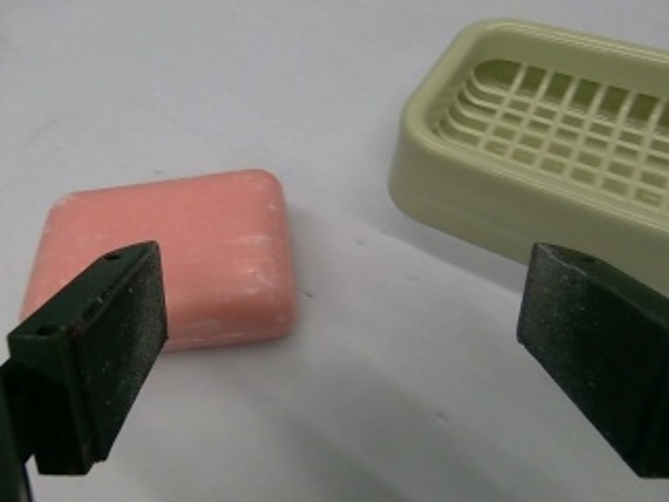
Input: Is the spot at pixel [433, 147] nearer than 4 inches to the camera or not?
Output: No
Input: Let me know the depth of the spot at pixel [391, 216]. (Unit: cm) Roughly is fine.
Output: 17 centimetres
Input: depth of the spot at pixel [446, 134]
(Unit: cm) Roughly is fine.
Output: 17 centimetres
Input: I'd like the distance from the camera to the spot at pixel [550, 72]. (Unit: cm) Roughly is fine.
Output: 18 centimetres
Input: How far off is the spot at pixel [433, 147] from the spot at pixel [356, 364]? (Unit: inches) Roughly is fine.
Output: 3 inches
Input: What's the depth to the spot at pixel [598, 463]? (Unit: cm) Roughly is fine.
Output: 12 centimetres
